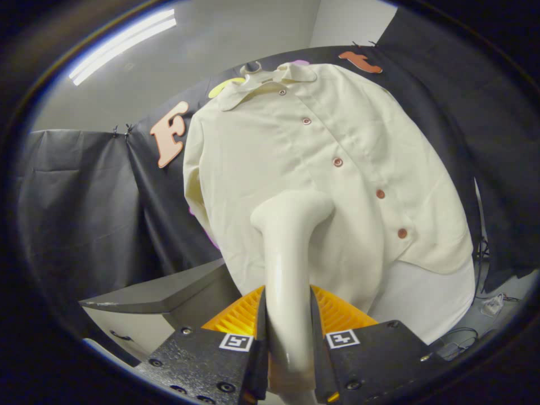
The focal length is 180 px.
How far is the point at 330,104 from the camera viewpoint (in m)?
0.280

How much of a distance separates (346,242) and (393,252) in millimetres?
73

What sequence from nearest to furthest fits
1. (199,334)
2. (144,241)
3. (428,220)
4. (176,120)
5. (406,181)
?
(199,334) → (428,220) → (406,181) → (144,241) → (176,120)

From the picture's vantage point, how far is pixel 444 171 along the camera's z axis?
0.193 metres

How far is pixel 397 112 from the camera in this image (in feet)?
0.790

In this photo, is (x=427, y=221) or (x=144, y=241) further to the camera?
(x=144, y=241)

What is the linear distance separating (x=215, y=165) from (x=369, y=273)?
300mm

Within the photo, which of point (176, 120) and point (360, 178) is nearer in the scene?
point (360, 178)

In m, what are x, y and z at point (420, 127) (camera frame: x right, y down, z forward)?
(0.603, -0.370, 0.508)

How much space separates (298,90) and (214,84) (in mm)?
721

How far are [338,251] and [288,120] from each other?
0.814ft

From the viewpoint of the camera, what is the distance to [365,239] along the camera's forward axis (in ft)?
0.706

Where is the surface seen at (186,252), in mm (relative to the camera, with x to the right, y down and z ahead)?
(-354, 234, 689)

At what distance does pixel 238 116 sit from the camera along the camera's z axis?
30.6 cm

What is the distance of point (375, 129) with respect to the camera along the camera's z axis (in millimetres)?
251

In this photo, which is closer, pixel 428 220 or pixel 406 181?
pixel 428 220

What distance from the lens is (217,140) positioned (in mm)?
306

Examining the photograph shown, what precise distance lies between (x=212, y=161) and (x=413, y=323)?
462 millimetres

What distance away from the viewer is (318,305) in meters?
0.096

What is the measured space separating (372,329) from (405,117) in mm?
366

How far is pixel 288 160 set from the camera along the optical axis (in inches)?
10.61

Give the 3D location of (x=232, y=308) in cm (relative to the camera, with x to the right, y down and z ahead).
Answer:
(-2.6, 7.8, 9.9)

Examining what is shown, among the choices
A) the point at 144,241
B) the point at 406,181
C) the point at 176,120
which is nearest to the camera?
the point at 406,181
